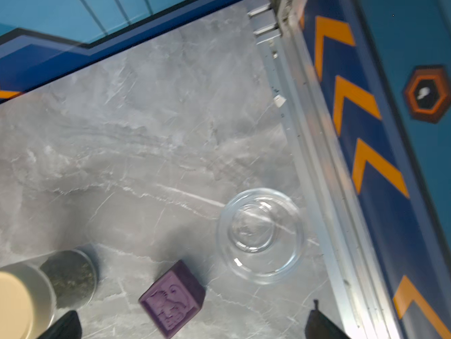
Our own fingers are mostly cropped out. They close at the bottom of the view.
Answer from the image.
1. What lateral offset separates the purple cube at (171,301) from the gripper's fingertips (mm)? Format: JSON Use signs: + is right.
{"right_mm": -26}
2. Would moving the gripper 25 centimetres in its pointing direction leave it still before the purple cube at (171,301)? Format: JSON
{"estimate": false}
